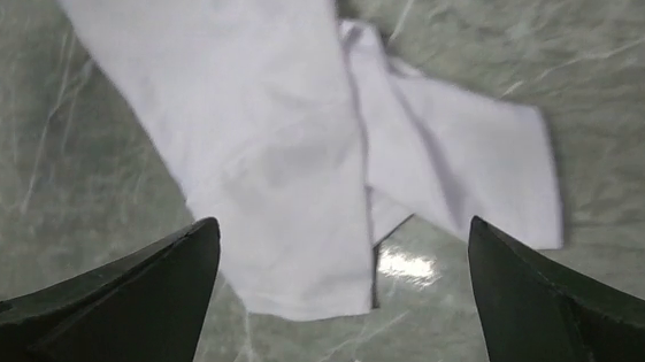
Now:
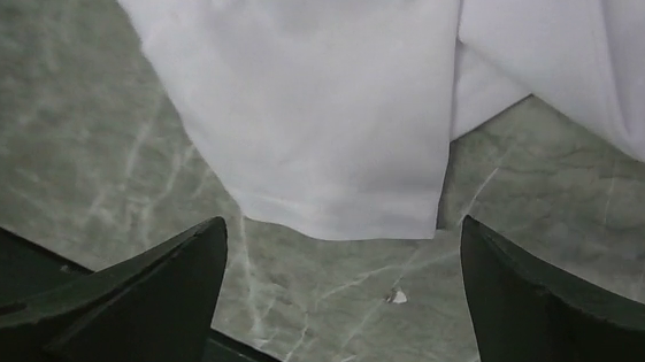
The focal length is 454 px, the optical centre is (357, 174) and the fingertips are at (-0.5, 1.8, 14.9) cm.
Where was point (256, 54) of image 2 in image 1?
[255, 201]
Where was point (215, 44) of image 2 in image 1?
[231, 197]
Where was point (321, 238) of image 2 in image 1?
[299, 320]
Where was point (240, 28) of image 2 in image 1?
[244, 187]
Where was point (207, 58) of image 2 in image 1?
[225, 206]
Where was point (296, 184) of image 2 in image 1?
[280, 282]
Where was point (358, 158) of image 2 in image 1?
[318, 260]
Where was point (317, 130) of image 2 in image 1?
[292, 244]
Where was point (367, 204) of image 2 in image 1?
[327, 291]
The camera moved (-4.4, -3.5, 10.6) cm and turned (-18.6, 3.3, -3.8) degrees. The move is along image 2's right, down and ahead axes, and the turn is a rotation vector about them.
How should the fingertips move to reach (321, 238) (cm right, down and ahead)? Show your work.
Match in image 1: (299, 320)
Lens distortion: small
Corrected for the turn = (299, 320) rotated by (18.6, -3.3, 3.8) degrees = (271, 164)
Parallax in y = 164 - 238 = -74 px
Pixels from centre = 164 - 174 = -10 px
Depth = (focal length * move down - pixels from centre * move ahead) / parallax = (454 * (-3.5) - (-10) * 10.6) / (-74) = (-1589 - (-106)) / (-74) = -1483 / (-74) = 20.0 cm
Right of the camera = (x - centre x) * depth / focal length = (321 - 357) * 20.0 / 454 = -1.6 cm
Down from the camera = (y - centre y) * depth / focal length = (238 - 174) * 20.0 / 454 = 2.8 cm
Offset = (right, down, depth) - fingertips = (-1.6, 2.8, 20.0) - (-0.5, 1.8, 14.9) = (-1.1, 1.0, 5.1) cm
Is that point where the fingertips would close? no
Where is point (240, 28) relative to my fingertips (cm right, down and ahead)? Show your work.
Match in image 1: (244, 187)
Lens distortion: small
Corrected for the turn = (244, 187) rotated by (18.6, -3.3, 3.8) degrees = (214, 25)
Parallax in x = 214 - 240 = -26 px
Pixels from centre = 214 - 357 = -143 px
Depth = (focal length * move right - pixels from centre * move ahead) / parallax = (454 * (-4.4) - (-143) * 10.6) / (-26) = (-1997.6 - (-1515.8)) / (-26) = -481.8 / (-26) = 18.5 cm
Right of the camera = (x - centre x) * depth / focal length = (240 - 357) * 18.5 / 454 = -4.8 cm
Down from the camera = (y - centre y) * depth / focal length = (28 - 174) * 18.5 / 454 = -5.9 cm
Offset = (right, down, depth) - fingertips = (-4.8, -5.9, 18.5) - (-0.5, 1.8, 14.9) = (-4.3, -7.7, 3.6) cm
Is that point where the fingertips would close? no
